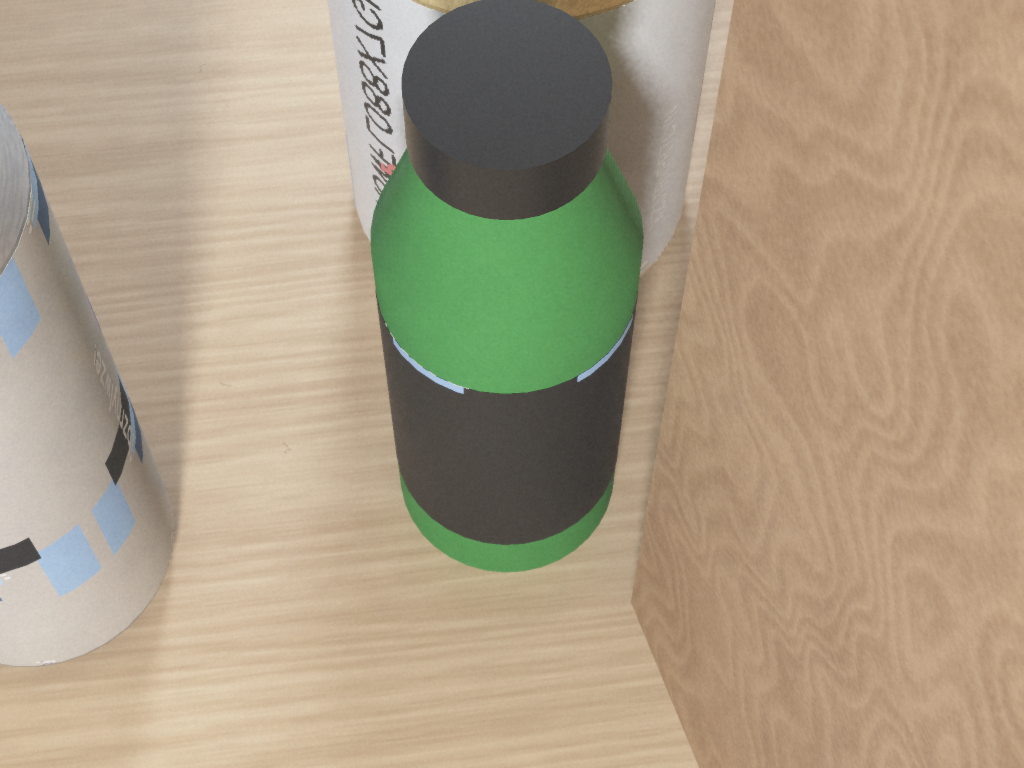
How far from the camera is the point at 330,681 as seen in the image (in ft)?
1.182

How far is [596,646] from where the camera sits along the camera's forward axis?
14.31 inches

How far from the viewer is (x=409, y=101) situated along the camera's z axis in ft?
0.850

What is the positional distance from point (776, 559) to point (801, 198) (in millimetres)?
70

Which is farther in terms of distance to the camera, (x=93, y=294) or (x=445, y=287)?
(x=93, y=294)

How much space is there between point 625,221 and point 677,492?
0.046 meters

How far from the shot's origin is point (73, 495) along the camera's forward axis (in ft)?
1.010

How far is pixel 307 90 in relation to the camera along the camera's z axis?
1.393ft

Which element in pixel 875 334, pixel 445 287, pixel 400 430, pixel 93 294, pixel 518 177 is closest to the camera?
pixel 875 334

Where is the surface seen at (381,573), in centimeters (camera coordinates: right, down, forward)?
(-2.6, 3.8, 37.1)

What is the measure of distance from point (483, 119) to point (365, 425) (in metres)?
0.139

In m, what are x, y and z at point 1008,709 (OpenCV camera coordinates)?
(0.050, 0.033, 0.186)

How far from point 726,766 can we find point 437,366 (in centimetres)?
9.2

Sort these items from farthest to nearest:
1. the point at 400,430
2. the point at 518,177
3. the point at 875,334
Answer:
the point at 400,430 → the point at 518,177 → the point at 875,334

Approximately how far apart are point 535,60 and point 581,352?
0.172ft

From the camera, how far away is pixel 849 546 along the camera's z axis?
22.0 cm

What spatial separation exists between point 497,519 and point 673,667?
43 millimetres

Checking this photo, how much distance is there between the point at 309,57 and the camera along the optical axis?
429 mm

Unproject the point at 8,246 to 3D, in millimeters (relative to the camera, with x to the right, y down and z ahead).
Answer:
(-69, -19, 253)

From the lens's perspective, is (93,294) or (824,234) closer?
(824,234)

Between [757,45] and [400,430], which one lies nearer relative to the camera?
[757,45]

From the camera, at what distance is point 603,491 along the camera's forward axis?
1.182 feet

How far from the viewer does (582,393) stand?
1.010 ft
